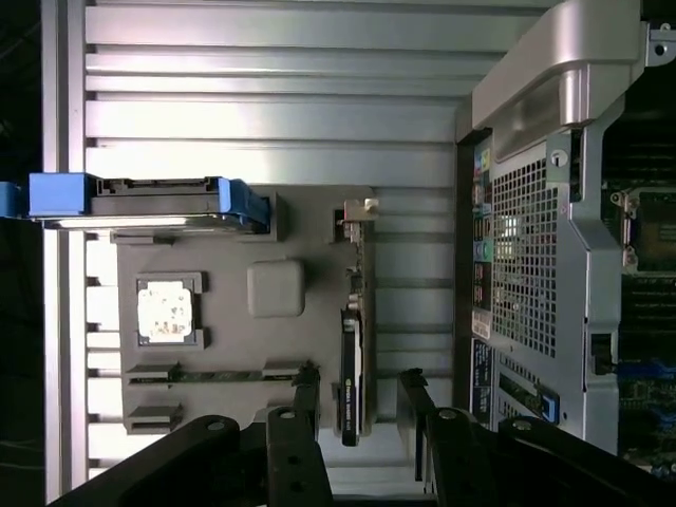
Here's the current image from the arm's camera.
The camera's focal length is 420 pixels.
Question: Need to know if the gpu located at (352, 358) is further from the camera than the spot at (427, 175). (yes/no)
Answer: no

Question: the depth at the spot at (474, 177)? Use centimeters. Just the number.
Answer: 34.1

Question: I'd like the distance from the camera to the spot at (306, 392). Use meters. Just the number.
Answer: 0.132

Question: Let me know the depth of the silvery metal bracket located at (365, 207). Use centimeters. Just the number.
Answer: 23.6

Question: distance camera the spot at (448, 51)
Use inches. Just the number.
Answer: 14.1

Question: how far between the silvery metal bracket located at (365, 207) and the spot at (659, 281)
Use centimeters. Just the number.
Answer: 28.3

